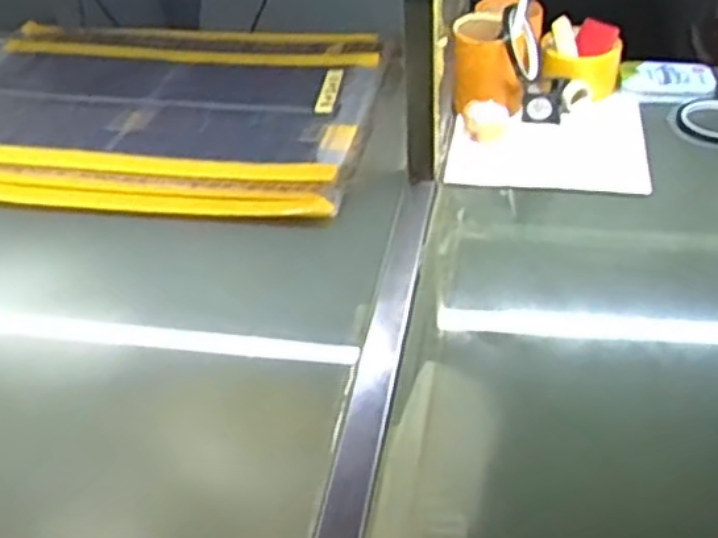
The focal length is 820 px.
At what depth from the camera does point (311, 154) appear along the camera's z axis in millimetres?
925

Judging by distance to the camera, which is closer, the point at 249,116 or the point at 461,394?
the point at 461,394

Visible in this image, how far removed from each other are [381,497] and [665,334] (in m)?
0.634

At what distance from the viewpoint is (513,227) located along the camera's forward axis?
2.668 ft

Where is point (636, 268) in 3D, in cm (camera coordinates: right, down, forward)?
(27.2, -0.1, 79.0)

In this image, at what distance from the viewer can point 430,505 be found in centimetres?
56.7

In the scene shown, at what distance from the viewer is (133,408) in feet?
2.235

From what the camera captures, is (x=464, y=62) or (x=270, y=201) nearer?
(x=270, y=201)

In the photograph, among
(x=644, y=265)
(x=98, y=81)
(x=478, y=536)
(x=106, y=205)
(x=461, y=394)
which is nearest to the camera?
(x=478, y=536)

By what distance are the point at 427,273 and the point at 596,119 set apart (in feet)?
1.184

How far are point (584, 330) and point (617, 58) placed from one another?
0.342 meters

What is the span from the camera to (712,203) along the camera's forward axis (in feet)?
2.920

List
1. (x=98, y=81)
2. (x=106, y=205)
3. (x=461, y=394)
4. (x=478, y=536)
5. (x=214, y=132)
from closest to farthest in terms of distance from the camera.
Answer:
(x=478, y=536) → (x=461, y=394) → (x=106, y=205) → (x=214, y=132) → (x=98, y=81)

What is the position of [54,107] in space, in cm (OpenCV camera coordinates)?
(-37.6, -20.0, 102.9)

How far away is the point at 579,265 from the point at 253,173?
353 mm

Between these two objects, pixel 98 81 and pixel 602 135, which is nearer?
pixel 602 135

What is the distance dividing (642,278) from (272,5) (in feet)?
4.015

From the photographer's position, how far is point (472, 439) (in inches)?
23.80

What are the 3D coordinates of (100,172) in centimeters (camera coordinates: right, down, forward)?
(-28.2, -10.7, 91.1)

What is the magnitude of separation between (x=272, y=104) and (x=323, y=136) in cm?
10.7

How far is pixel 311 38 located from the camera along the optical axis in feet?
3.825

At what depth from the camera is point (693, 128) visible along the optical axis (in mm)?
923

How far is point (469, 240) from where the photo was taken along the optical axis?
0.789 meters
